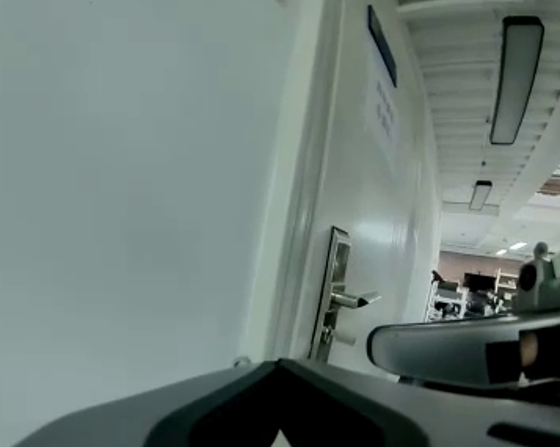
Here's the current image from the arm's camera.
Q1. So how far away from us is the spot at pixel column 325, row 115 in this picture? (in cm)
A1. The camera is 36.0cm from the spot at pixel column 325, row 115.

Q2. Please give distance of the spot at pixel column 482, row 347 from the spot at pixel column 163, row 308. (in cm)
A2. Estimated: 22.1cm.

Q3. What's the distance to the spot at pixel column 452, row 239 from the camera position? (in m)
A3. Close to 5.333m.

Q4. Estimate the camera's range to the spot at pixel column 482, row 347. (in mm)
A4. Looks like 79mm.

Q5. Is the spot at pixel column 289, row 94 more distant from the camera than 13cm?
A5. yes

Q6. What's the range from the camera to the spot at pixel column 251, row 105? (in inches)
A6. Somewhere near 9.8in.

